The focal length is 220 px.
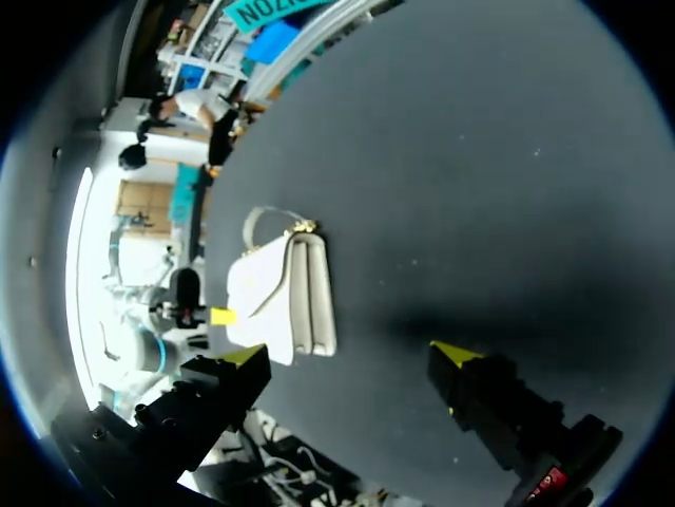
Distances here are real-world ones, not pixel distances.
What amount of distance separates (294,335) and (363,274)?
3.45 inches

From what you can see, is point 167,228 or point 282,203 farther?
point 167,228

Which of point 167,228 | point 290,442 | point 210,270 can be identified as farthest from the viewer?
point 167,228

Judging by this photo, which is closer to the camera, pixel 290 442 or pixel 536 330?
pixel 536 330

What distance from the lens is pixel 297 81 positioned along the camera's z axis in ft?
1.121

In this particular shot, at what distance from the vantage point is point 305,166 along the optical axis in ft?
0.946

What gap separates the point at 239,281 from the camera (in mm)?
292

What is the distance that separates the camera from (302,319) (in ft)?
0.685

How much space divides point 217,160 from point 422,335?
202.6cm

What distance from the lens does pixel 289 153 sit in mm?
323

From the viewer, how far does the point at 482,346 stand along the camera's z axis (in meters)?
0.133

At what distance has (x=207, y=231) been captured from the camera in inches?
28.22

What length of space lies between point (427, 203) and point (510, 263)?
81 mm

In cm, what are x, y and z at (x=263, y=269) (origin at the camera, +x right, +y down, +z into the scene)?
(-9.6, 0.8, 24.0)

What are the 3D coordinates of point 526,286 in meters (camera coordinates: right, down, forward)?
(0.119, 0.016, 0.114)

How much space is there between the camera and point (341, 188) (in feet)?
0.778

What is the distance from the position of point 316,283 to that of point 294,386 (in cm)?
17.5

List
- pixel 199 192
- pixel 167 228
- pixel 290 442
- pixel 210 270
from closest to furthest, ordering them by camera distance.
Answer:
pixel 210 270 → pixel 290 442 → pixel 199 192 → pixel 167 228

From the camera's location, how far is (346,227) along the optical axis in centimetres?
22.9

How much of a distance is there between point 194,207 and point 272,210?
4.110 feet

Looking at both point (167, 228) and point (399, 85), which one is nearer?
point (399, 85)

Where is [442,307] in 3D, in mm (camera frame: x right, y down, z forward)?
(71, 34, 157)

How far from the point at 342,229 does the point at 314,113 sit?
8.08 inches
